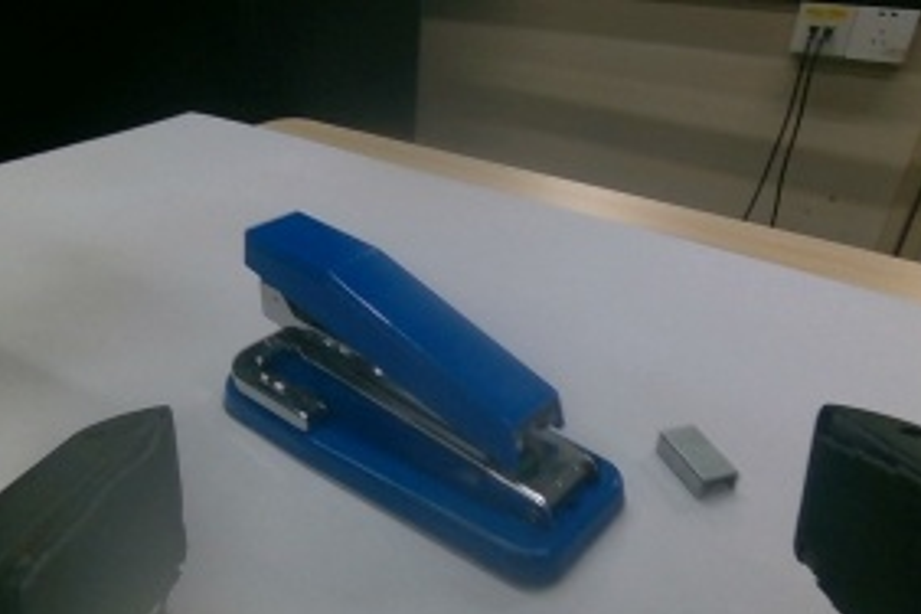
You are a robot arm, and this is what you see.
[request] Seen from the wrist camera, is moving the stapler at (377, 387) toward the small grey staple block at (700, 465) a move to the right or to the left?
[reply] Right
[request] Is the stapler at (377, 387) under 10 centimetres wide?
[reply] Yes
